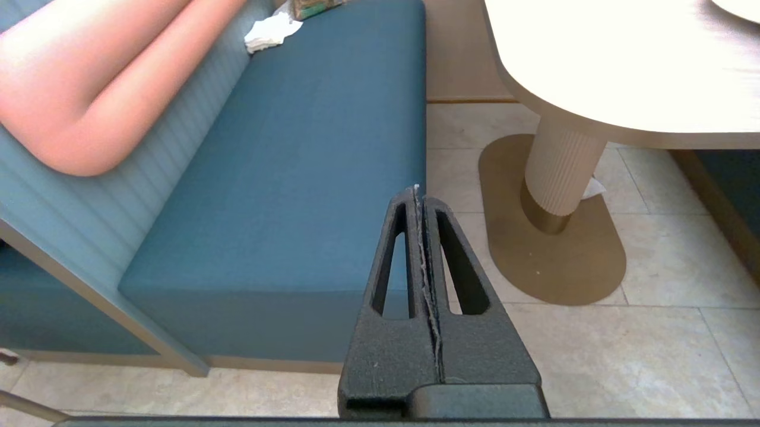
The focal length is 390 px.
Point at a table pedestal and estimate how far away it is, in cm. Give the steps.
Location: (558, 254)
Opposite edges: (537, 133), (566, 304)
Size in the image = sqrt((566 - 537)^2 + (304 - 133)^2) = 173 px
True size: about 46.4 cm
Depth = focal length * true size / size in the image = 390 * 46.4 / 173 = 104.6 cm
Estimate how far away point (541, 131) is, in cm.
102.2
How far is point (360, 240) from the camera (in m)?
0.633
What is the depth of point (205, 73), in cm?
85.0
